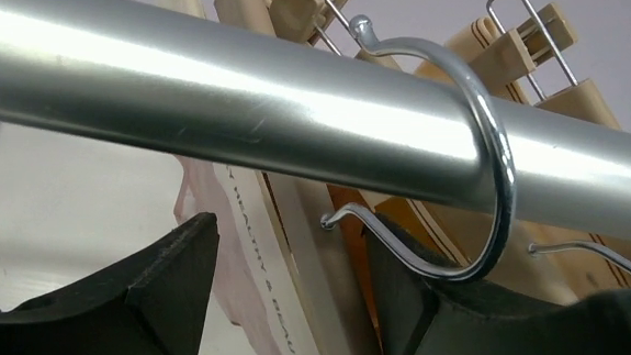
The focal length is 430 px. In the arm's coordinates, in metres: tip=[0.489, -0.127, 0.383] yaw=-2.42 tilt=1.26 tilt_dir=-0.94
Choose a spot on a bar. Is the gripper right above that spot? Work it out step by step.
Bar: pixel (55, 56)
Where the gripper would land: (291, 218)
Gap right in the picture ≈ -0.053 m
Gap up in the picture ≈ -0.007 m (measured parallel to the ground, though from here the point appears above the landing spot)
Picture right, in the arm's axes = (cos(yaw), sin(yaw)) = (cos(-2.42), sin(-2.42)) = (-0.751, -0.661)
Picture up, in the arm's axes = (-sin(yaw), cos(yaw)) = (0.661, -0.751)
Move = gap right · picture right + gap up · picture up = -0.053 · (-0.751, -0.661) + (-0.007) · (0.661, -0.751) = (0.035, 0.040) m
New position = tip + move = (0.489, -0.127) + (0.035, 0.040) = (0.524, -0.087) m
Distance to move = √(0.035² + 0.040²) = 0.053 m
Lined up (within 0.02 m)? 0.053 ≥ 0.02, so no
